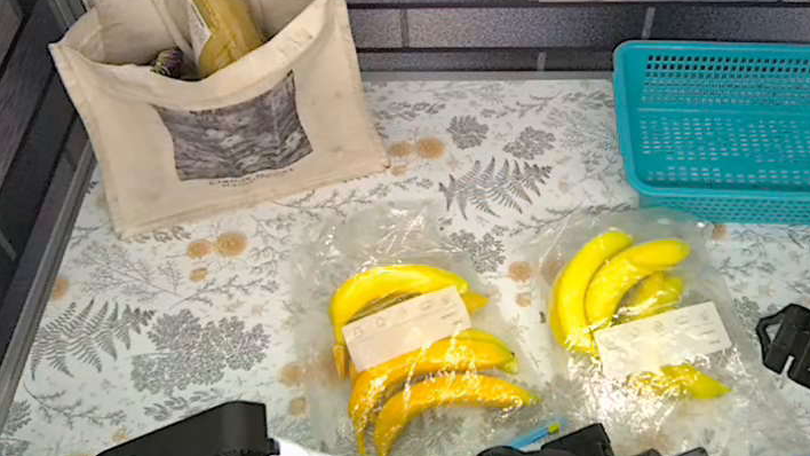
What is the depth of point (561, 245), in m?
0.97
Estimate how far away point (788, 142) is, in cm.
116.3
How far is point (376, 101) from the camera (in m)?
1.21
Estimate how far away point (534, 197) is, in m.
1.10
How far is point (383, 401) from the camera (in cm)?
88.0
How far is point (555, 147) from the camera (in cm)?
115.5
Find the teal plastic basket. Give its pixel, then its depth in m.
(714, 131), 1.173 m
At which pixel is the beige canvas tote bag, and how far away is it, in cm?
(294, 114), 98.4 cm
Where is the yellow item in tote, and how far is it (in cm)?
(236, 32), 95.2 cm
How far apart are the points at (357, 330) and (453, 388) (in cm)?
12.1
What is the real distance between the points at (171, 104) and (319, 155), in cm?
22.5
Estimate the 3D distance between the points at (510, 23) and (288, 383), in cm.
58.8
